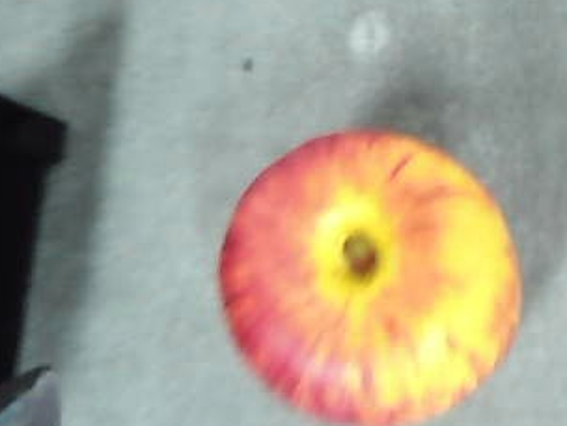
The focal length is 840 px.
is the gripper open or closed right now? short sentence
I can't tell for sure, as only dark and grey parts at the left edge are in view.
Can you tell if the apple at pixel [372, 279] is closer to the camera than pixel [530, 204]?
yes
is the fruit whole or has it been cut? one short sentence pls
It looks whole from this view.
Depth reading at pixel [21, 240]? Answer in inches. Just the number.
10.5
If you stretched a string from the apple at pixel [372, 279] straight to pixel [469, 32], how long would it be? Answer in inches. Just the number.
4.0
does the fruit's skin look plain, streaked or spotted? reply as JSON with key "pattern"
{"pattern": "streaked"}
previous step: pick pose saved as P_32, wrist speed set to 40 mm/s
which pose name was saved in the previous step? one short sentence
The pick pose was saved as P_32.
